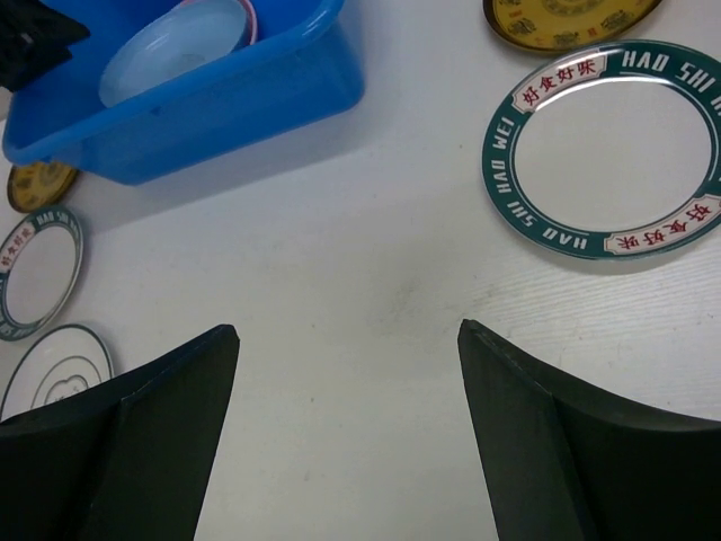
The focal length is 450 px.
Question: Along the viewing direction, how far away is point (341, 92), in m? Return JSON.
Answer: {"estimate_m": 0.418}

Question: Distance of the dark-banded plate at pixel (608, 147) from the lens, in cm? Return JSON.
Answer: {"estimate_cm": 33.7}

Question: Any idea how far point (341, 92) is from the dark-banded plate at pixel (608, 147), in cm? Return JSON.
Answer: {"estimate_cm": 23.5}

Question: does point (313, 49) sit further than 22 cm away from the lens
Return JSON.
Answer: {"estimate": true}

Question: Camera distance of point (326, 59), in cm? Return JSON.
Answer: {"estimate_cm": 36.9}

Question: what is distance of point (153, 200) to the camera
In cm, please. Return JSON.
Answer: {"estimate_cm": 52.7}

